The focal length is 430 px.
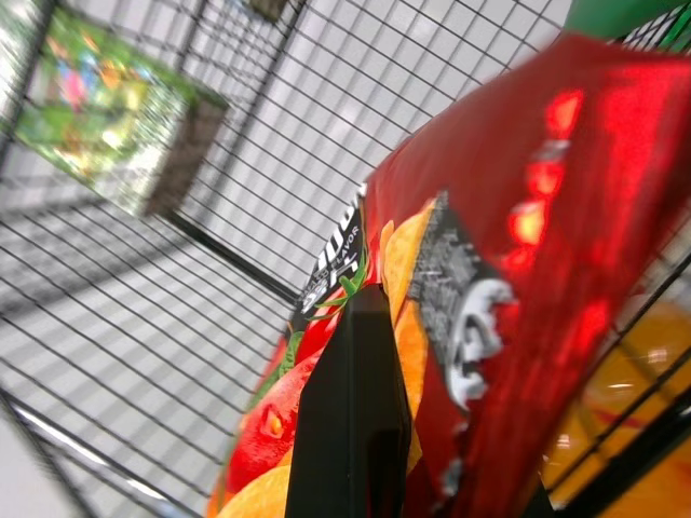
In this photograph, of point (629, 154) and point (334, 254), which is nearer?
point (629, 154)

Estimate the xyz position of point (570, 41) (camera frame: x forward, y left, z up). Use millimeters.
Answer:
(70, -37, 36)

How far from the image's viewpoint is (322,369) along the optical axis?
7.8cm

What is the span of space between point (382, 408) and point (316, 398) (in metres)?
0.015

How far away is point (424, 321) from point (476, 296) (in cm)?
1.1

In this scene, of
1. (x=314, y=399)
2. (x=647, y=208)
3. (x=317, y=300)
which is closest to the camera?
(x=647, y=208)

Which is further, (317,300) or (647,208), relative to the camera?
(317,300)

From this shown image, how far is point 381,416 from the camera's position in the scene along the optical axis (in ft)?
0.206

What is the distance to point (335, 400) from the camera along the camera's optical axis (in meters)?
0.070

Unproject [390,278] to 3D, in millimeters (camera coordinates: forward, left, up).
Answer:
(88, -9, -4)

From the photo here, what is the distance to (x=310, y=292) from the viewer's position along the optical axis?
154 millimetres

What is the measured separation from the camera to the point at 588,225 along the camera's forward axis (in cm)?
5.3

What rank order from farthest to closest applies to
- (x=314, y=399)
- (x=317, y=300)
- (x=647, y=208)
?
1. (x=317, y=300)
2. (x=314, y=399)
3. (x=647, y=208)

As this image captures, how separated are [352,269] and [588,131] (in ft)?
0.278

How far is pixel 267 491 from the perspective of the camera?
0.328 ft

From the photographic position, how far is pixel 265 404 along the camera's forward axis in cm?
12.3

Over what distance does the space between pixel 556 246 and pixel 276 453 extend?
8.5cm

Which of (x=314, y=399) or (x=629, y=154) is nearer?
(x=629, y=154)

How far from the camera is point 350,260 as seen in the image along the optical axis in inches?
5.36

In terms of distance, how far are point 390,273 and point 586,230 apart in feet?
0.139

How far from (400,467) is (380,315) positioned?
2.7cm

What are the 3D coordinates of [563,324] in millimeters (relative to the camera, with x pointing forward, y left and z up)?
(53, -27, -8)

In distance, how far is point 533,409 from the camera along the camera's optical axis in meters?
0.055
